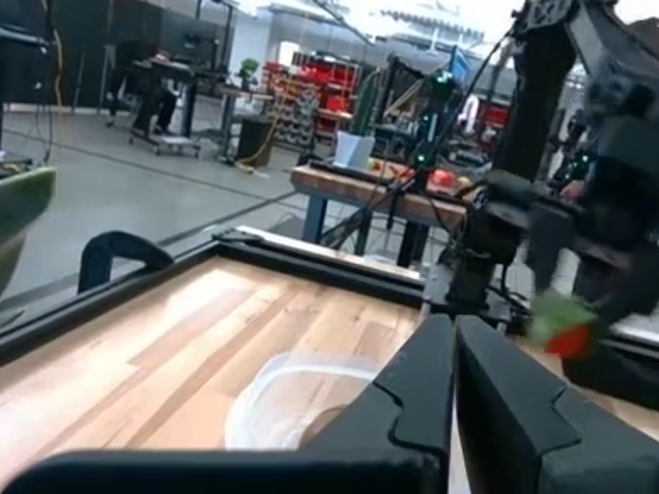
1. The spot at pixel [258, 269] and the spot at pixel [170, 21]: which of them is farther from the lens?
The spot at pixel [170, 21], I'd say.
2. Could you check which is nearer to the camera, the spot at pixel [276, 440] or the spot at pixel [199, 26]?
The closer one is the spot at pixel [276, 440].
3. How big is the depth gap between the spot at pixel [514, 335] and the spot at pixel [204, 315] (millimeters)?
It's 117 millimeters deeper.
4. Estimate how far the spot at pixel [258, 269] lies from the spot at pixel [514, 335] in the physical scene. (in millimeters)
roughly 359 millimeters
